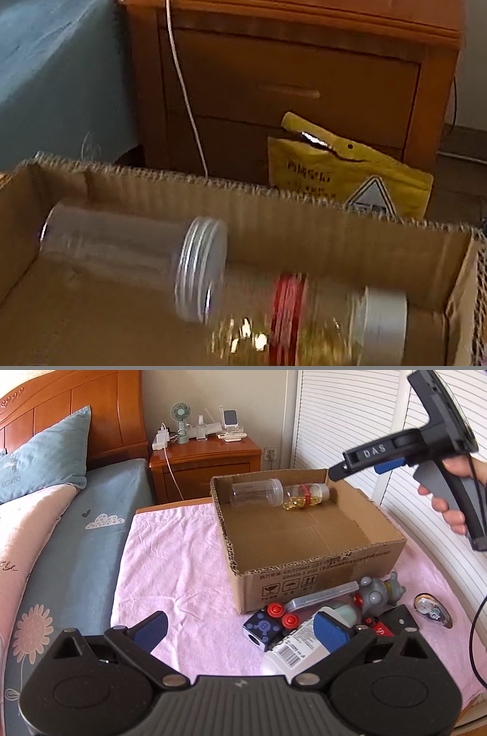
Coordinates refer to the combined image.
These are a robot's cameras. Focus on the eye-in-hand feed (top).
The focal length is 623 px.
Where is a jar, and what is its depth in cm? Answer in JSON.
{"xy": [127, 249], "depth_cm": 30.9}
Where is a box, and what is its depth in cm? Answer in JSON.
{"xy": [326, 245], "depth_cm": 31.5}
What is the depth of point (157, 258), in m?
0.307
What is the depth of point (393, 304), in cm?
27.9
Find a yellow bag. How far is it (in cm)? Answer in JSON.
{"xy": [351, 178], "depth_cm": 89.1}
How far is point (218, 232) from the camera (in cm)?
30.7
